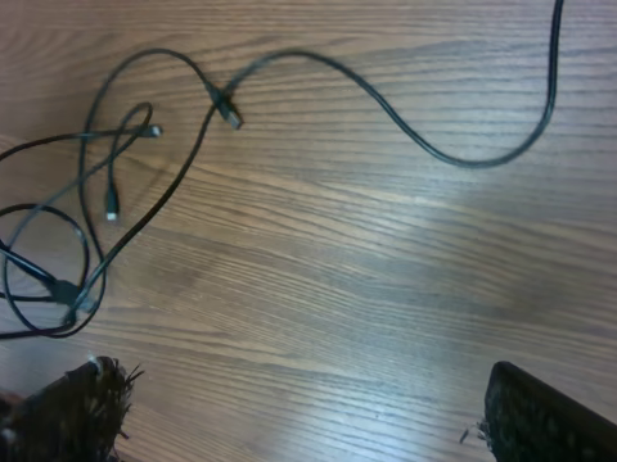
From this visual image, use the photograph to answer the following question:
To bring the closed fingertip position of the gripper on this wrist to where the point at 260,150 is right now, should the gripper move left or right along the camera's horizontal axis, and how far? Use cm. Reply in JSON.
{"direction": "left", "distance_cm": 4.4}

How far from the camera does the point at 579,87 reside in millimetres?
281

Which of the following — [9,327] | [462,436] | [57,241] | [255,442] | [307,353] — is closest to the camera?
[462,436]

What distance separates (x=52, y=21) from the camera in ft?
1.493

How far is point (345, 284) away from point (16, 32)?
47.7 centimetres

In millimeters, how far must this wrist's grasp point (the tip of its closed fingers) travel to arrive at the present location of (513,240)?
264

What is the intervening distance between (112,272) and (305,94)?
294 mm

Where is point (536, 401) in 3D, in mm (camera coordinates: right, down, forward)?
(42, 31, 76)

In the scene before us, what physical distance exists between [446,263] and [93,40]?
420 millimetres

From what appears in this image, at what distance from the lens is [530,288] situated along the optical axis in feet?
1.010

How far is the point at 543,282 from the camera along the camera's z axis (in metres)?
0.304

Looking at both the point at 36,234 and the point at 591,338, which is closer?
the point at 591,338

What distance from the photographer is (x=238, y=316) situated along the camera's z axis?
41.0cm

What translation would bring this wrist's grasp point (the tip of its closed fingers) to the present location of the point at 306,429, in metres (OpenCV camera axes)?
(-0.002, 0.155, 0.302)

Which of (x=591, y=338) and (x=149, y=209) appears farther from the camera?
(x=149, y=209)

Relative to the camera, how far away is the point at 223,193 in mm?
399

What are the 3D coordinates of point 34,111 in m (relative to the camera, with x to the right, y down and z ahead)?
(-0.320, -0.140, 0.482)

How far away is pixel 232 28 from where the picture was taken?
1.227ft

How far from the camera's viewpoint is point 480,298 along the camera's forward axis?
0.322 metres

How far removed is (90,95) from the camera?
1.467 feet

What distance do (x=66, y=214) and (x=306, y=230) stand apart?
303 millimetres

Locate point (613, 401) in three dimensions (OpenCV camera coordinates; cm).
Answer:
(21.9, 12.2, 29.6)

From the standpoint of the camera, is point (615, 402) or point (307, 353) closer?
point (615, 402)

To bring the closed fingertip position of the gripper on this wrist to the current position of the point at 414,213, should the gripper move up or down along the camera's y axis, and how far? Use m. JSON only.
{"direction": "up", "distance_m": 0.048}

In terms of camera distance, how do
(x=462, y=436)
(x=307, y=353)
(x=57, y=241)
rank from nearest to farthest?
1. (x=462, y=436)
2. (x=307, y=353)
3. (x=57, y=241)

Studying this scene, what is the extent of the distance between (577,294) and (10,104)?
61.8 centimetres

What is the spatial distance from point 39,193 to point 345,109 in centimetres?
38.8
